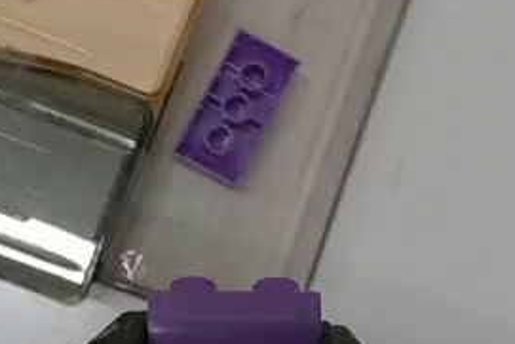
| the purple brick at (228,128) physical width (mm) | 31 |
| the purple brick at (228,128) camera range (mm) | 327 |
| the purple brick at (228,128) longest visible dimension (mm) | 62 |
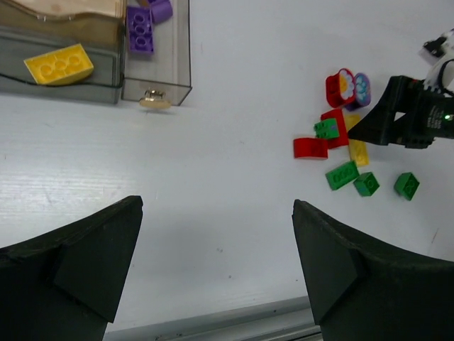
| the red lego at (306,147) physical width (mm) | 32 |
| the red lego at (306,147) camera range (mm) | 443 |
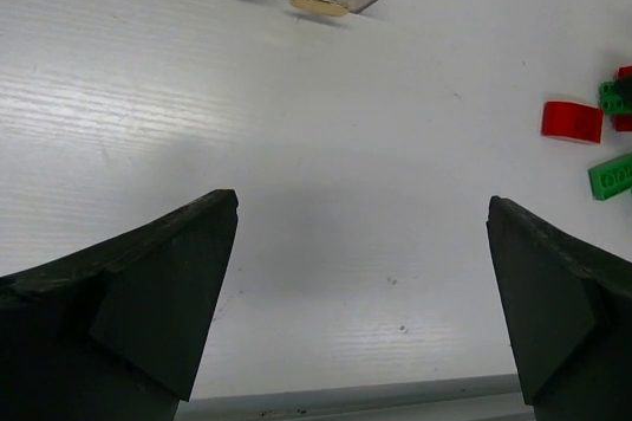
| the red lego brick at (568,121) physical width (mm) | 32 |
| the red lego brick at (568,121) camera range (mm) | 411 |
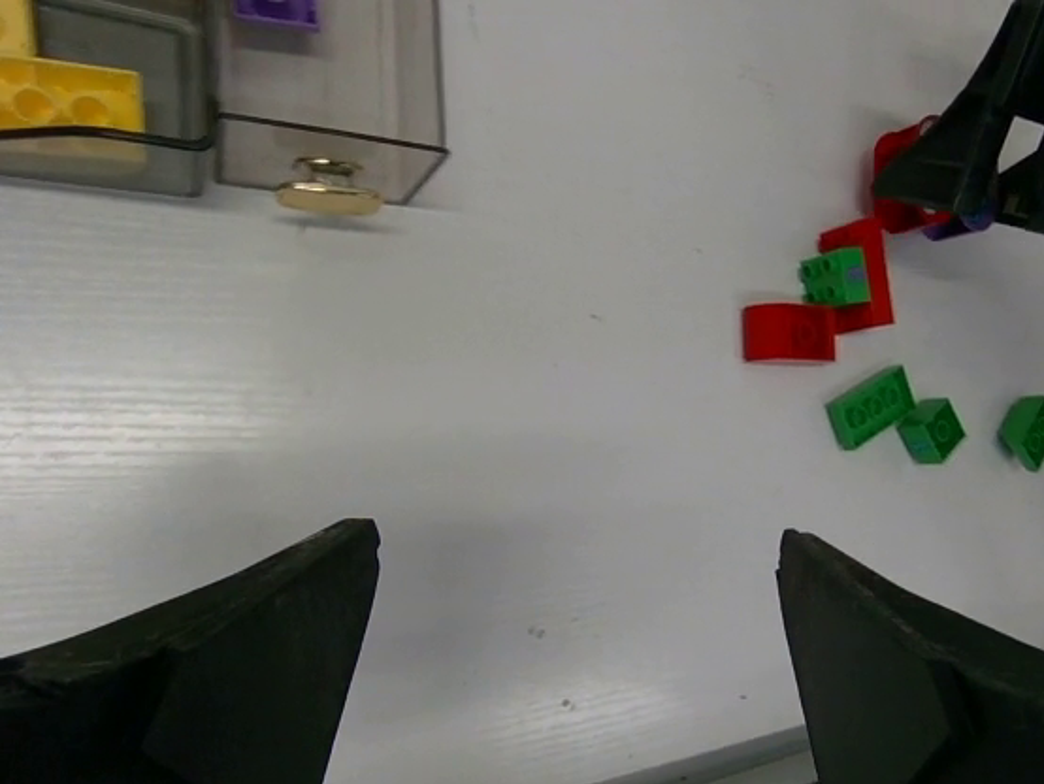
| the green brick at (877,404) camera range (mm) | 464 |
